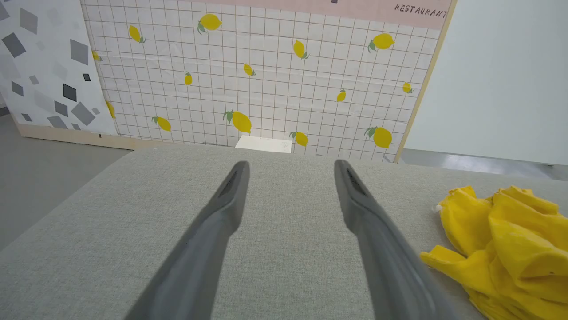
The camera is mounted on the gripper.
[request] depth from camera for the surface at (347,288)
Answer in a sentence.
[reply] From the viewpoint of this photo, the surface at (347,288) is 187 millimetres away.
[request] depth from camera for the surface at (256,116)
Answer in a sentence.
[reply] From the viewpoint of this photo, the surface at (256,116) is 866 millimetres away.
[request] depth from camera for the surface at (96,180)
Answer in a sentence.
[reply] From the viewpoint of this photo, the surface at (96,180) is 320 millimetres away.
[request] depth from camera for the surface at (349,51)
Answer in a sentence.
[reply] From the viewpoint of this photo, the surface at (349,51) is 736 millimetres away.
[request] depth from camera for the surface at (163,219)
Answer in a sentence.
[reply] From the viewpoint of this photo, the surface at (163,219) is 242 millimetres away.
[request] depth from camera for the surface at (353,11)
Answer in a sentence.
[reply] From the viewpoint of this photo, the surface at (353,11) is 679 millimetres away.
